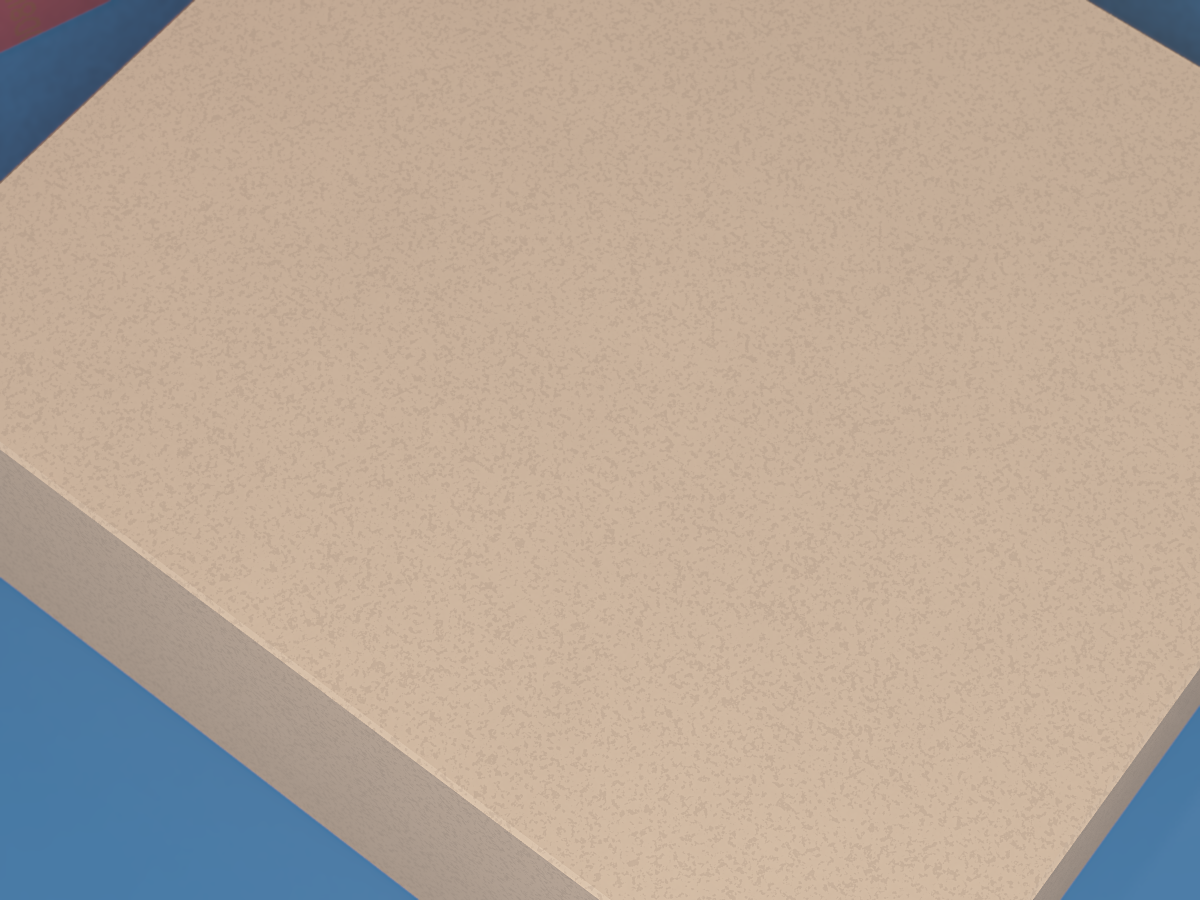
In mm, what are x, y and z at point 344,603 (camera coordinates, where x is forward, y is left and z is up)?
(389, 39, -23)

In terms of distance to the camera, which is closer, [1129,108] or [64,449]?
[64,449]

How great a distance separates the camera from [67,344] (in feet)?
1.344

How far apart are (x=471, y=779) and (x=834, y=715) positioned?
5.5 centimetres

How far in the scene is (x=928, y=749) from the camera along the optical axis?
379mm

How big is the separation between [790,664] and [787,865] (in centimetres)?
3.1

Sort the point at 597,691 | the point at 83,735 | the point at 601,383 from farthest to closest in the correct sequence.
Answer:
the point at 83,735 > the point at 601,383 > the point at 597,691

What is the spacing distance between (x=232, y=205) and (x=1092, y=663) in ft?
0.514

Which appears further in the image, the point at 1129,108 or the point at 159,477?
the point at 1129,108

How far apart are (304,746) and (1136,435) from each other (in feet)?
0.466

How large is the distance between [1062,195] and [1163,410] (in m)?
0.042

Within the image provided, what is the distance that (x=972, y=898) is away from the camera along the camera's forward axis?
0.369 m

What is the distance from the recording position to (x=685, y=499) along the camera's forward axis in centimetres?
39.8

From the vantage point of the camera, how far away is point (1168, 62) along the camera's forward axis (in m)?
0.438

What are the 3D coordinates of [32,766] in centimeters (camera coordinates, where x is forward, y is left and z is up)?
(45.6, 10.1, -5.6)

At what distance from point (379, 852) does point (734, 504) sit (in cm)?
9.3

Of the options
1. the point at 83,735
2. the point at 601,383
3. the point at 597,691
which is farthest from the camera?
the point at 83,735

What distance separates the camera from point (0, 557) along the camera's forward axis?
0.460 metres

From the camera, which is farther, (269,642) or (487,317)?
(487,317)

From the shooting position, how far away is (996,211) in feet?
1.388

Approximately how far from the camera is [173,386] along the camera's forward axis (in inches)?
16.00

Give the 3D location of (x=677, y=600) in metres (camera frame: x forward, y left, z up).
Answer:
(0.390, -0.012, -0.023)

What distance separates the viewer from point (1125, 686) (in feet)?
1.260
